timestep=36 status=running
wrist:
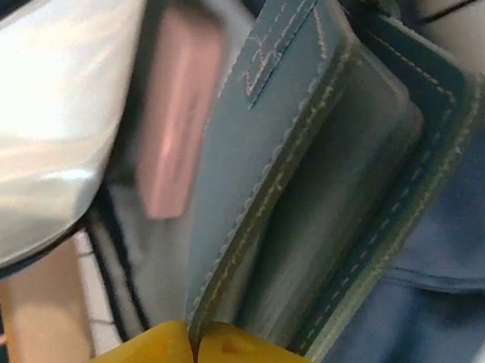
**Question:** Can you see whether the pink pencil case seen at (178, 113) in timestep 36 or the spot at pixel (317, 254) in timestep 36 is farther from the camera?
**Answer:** The pink pencil case seen at (178, 113) in timestep 36.

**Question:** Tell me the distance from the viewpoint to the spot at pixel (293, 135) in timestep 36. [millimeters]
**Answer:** 77 millimetres.

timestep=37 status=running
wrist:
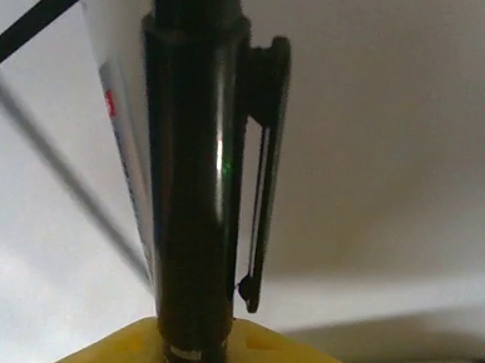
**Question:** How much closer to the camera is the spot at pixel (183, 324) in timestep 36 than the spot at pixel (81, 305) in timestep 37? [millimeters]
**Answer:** 43 millimetres.

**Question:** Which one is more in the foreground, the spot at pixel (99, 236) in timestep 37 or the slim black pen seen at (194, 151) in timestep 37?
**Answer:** The slim black pen seen at (194, 151) in timestep 37.

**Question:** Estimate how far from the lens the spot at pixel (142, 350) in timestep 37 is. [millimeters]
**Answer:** 78 millimetres.

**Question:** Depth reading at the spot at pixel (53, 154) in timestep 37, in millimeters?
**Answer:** 101 millimetres.

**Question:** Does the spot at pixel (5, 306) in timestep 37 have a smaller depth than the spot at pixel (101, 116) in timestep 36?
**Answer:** Yes.

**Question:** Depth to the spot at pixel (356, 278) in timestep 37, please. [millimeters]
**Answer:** 98 millimetres.

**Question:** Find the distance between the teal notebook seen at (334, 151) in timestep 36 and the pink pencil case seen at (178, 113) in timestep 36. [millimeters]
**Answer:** 277 millimetres.

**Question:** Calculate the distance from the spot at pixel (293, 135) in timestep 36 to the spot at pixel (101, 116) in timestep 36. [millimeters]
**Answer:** 298 millimetres.

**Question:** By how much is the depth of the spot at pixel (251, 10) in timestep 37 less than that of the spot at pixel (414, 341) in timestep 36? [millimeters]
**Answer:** 185 millimetres.

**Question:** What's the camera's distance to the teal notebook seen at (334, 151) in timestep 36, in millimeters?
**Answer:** 86 millimetres.

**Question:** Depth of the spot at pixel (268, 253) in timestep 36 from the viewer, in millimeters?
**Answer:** 93 millimetres.

